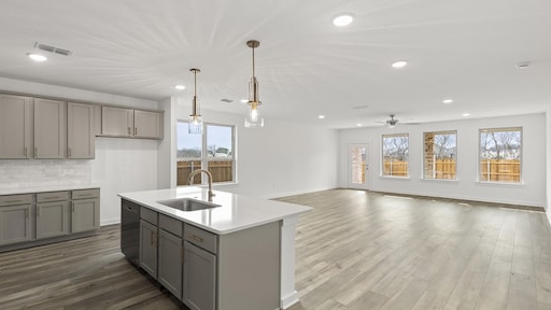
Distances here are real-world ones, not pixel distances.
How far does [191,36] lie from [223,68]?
95 cm

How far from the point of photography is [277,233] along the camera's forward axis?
93.8 inches

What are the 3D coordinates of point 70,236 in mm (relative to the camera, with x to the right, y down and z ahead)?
(-3282, 1300, 4111)

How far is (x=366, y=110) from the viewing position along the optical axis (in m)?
6.93

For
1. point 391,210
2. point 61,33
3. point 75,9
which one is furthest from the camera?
point 391,210

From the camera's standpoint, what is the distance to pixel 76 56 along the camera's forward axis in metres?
3.09

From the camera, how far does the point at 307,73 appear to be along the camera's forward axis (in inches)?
154

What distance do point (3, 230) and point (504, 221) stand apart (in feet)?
29.1

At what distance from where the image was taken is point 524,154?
793cm

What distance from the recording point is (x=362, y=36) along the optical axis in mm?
2746

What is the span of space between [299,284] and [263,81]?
9.44ft

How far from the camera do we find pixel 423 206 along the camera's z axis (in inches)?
301

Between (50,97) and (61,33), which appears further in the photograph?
(50,97)

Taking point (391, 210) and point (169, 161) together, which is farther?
point (391, 210)

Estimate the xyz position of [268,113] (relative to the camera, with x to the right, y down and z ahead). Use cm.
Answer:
(-21, -108, 735)

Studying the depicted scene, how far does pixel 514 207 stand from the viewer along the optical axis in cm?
769

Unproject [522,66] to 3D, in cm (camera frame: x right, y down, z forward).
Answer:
(308, -110, 376)

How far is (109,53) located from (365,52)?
2.86 meters

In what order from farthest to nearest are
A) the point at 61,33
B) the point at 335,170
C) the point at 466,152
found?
the point at 335,170
the point at 466,152
the point at 61,33

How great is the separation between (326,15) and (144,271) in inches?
128

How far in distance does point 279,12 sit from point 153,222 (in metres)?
2.29

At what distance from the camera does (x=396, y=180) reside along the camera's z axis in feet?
33.0

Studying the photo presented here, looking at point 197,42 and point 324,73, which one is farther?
point 324,73
